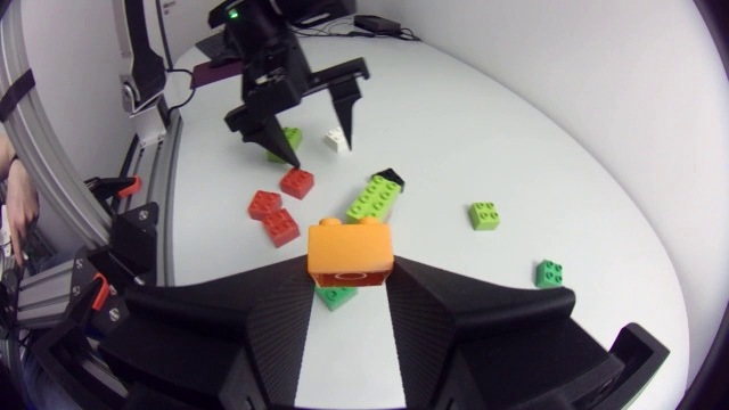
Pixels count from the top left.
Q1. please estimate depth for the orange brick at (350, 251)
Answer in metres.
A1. The camera is 0.097 m from the orange brick at (350, 251).

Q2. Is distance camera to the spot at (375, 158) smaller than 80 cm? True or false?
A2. True

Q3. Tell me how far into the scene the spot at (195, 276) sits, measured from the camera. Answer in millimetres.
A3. Around 236 mm.

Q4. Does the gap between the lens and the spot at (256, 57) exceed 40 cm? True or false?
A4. False

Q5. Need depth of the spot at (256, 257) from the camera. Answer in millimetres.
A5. I'd say 260 mm.

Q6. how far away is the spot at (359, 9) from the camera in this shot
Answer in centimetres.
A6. The spot at (359, 9) sits about 124.5 cm away.

